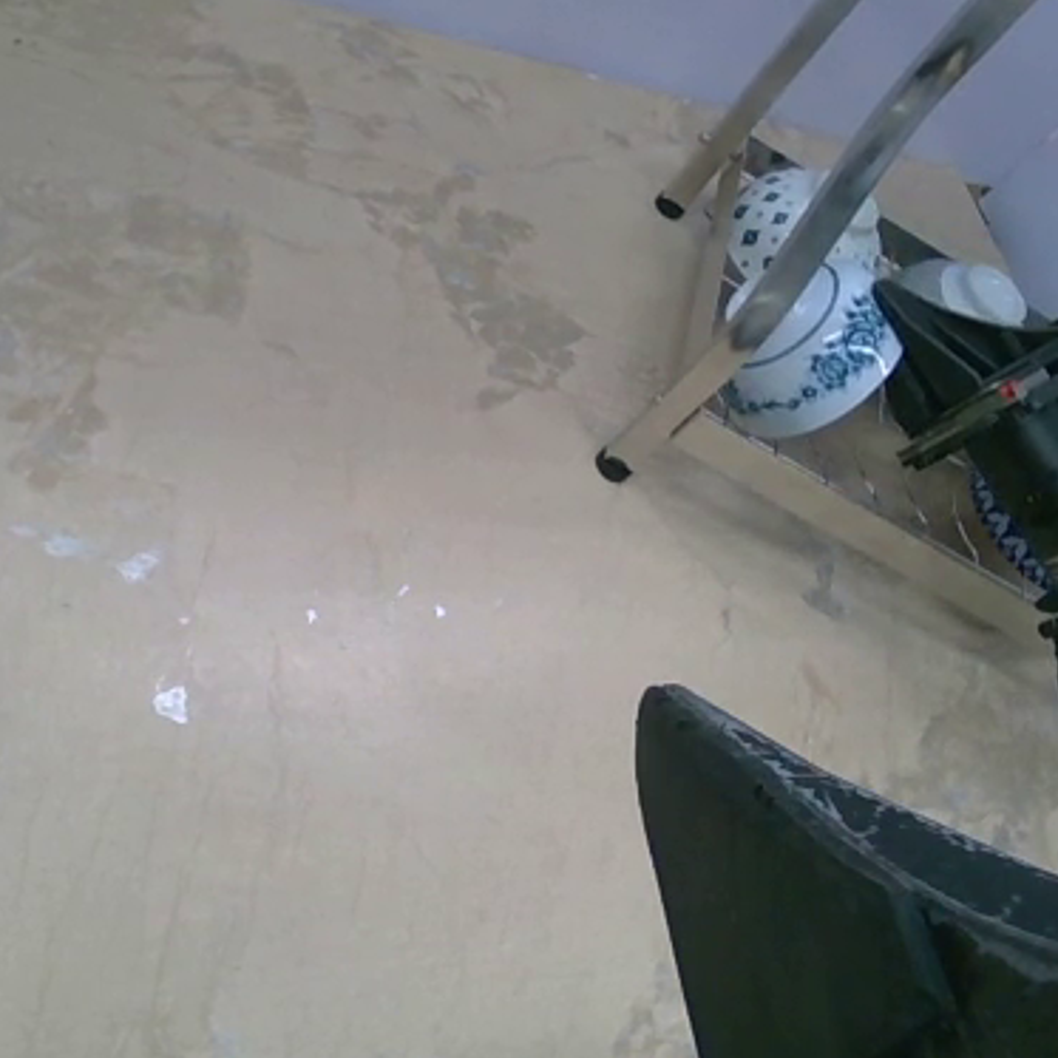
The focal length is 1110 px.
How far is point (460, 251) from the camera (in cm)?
71.4
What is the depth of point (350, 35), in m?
0.78
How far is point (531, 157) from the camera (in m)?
0.79
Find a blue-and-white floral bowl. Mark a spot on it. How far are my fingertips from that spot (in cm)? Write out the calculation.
Where the fingertips would meet: pixel (307, 712), depth ≈ 14.8 cm
Blue-and-white floral bowl: pixel (829, 353), depth ≈ 59.7 cm
Forward = object depth − fingertip depth = 59.7 − 14.8 = 44.9 cm
Right of the fingertips ≈ 25.9 cm
Down from the fingertips ≈ -11.9 cm
Total distance = √(forward² + right² + down²) = √(44.9² + 25.9² + (-11.9)²) = 53.2 cm
